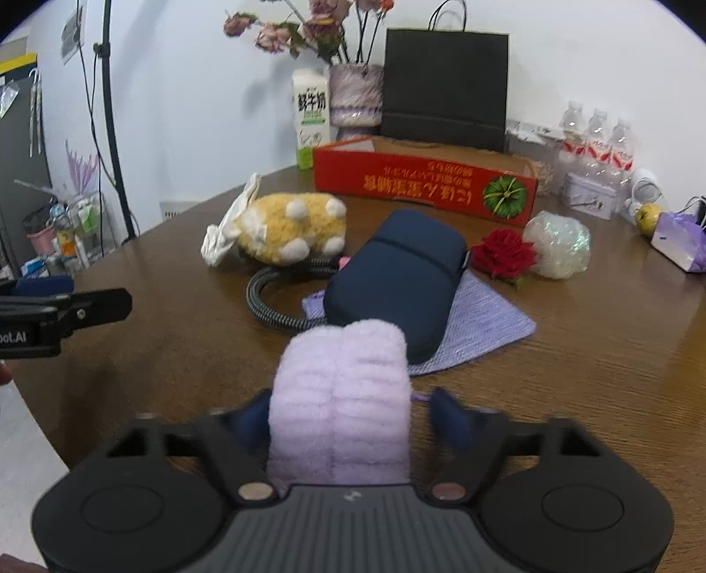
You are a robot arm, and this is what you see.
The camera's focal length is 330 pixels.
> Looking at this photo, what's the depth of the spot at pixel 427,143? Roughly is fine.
58 cm
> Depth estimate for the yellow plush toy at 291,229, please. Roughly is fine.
22 cm
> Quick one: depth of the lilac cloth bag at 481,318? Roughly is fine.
22 cm
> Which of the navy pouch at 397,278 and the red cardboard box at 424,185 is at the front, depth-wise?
the navy pouch
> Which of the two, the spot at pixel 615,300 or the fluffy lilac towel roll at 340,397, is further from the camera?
the spot at pixel 615,300
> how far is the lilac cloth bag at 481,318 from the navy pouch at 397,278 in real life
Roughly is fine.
7 cm
